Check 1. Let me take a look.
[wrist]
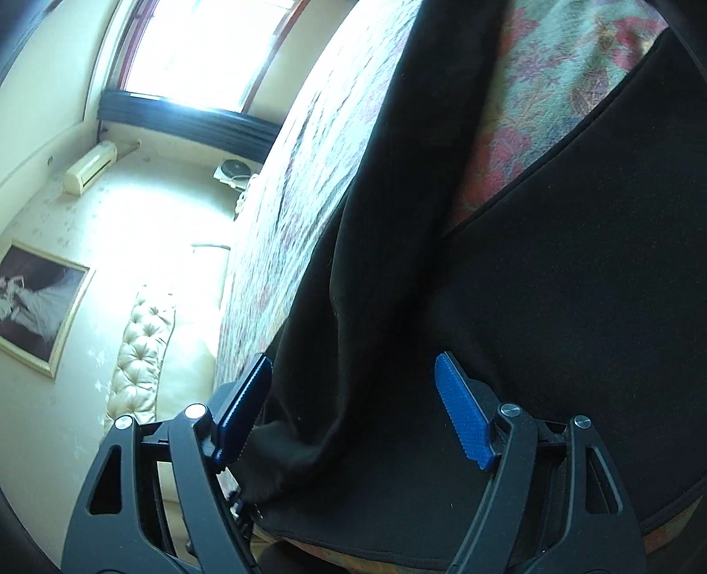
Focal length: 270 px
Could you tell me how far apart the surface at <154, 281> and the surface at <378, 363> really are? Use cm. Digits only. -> 173.7
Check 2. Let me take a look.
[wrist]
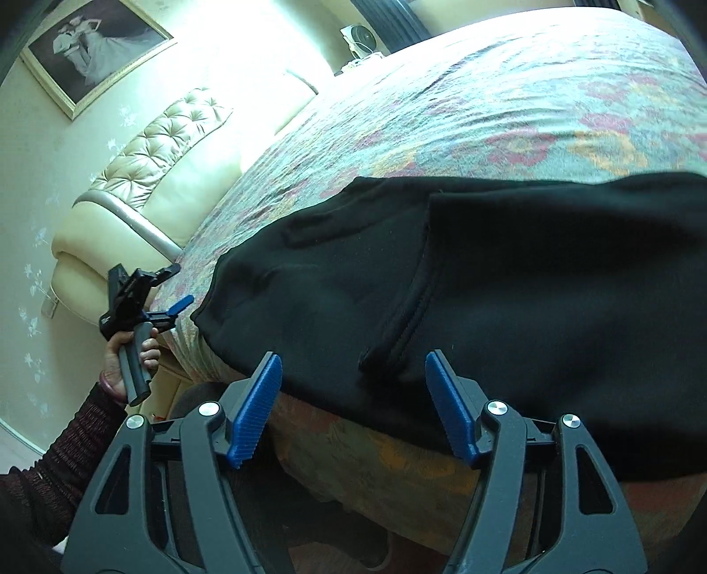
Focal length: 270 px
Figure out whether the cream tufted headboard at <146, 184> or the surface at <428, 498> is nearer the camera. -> surface at <428, 498>
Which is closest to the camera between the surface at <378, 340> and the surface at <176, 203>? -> surface at <378, 340>
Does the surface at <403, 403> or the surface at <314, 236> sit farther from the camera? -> surface at <314, 236>
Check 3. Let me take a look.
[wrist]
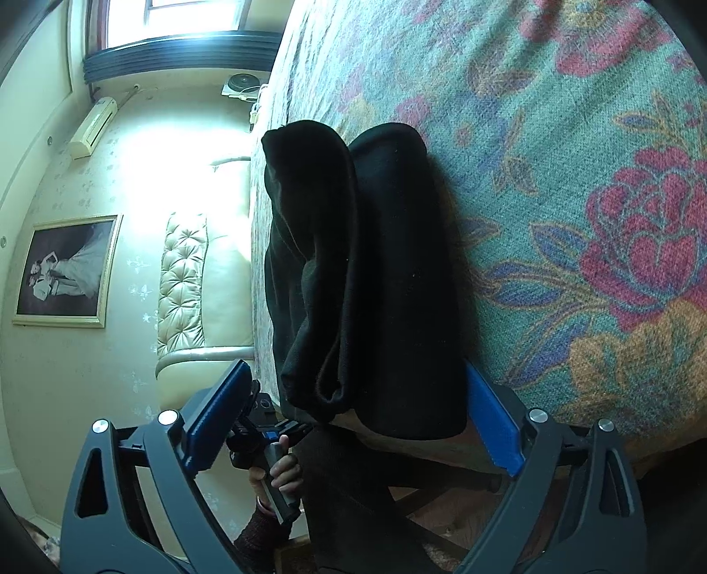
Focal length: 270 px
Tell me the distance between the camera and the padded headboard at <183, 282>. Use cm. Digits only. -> 131.9
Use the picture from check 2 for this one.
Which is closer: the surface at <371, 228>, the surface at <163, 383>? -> surface at <371, 228>
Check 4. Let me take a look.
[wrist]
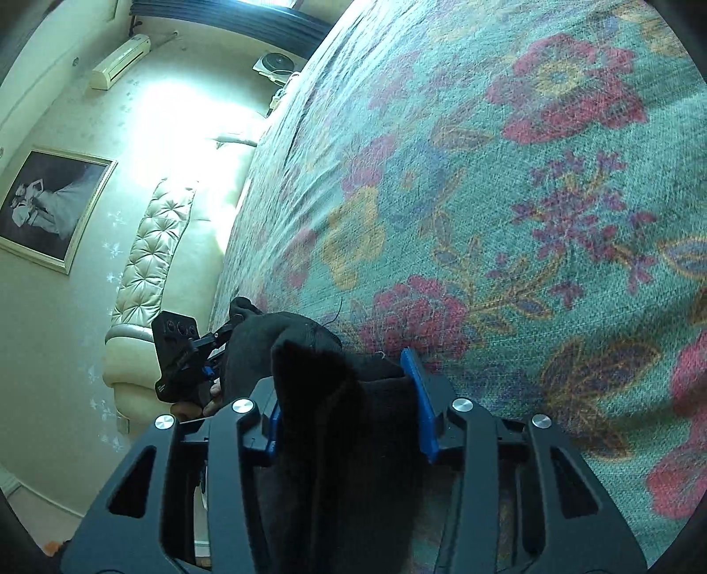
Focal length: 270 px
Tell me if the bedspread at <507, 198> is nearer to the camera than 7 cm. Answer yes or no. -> no
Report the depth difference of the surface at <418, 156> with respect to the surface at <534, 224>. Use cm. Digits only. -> 6.5
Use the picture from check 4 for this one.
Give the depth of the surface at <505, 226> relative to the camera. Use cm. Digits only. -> 9.0
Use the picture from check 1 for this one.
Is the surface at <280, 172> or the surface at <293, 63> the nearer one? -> surface at <280, 172>
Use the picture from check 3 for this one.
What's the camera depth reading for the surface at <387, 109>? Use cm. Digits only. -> 20.8
